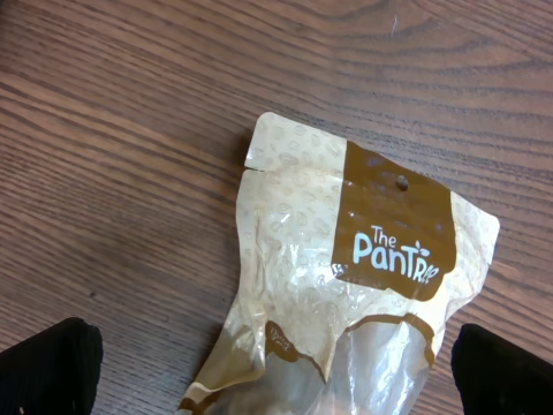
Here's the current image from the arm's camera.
The brown snack pouch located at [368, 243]: still ahead of the fingertips after they advance 3 centimetres in the direction they face? (Y/N) -> Y
gripper has to go right for the brown snack pouch? (Y/N) -> Y
